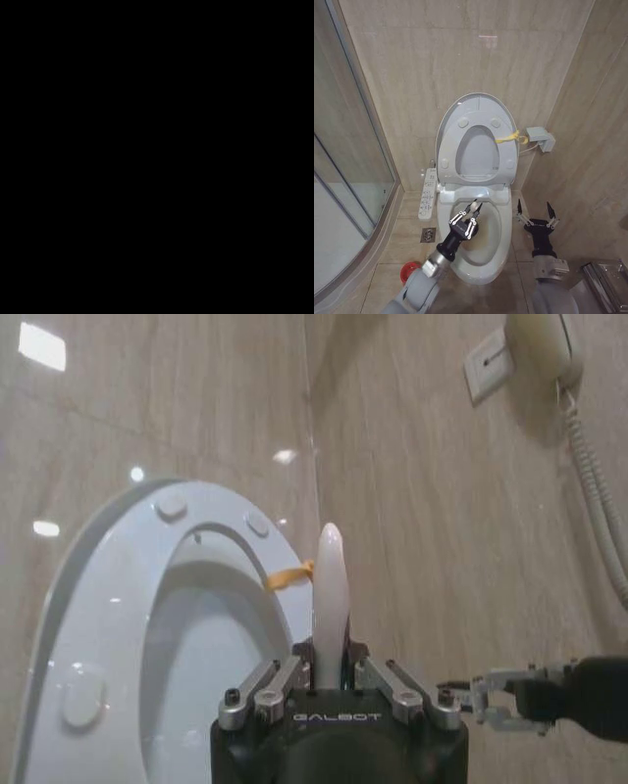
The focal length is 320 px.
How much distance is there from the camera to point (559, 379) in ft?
1.802

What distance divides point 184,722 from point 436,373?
2.523 feet

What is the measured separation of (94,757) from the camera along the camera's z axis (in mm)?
291

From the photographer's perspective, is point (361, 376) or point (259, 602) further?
point (361, 376)

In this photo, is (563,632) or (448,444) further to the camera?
(448,444)

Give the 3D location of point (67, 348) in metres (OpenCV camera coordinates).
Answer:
(-0.533, -0.330, 0.678)

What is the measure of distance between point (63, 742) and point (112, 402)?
616mm

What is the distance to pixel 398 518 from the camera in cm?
80.5

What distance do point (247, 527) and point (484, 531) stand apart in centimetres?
46.6

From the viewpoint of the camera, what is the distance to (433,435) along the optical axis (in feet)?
2.495

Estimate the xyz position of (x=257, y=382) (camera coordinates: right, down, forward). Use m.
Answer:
(-0.194, -0.425, 1.046)

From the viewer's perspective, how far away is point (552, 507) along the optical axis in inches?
21.66

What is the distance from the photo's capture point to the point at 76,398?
0.660 m

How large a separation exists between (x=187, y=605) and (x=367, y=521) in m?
0.544

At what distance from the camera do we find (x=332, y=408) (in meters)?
1.094

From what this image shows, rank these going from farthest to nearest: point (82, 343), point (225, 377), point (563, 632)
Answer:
point (225, 377), point (82, 343), point (563, 632)

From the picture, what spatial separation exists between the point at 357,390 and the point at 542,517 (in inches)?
24.37

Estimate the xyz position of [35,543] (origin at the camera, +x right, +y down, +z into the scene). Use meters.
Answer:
(-0.473, -0.013, 0.534)

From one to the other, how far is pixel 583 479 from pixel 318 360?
36.79 inches

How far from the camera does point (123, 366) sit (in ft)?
2.469

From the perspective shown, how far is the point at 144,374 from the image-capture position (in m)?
0.780

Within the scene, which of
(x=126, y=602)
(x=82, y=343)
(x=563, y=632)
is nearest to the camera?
(x=126, y=602)

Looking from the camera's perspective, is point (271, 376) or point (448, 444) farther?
point (271, 376)
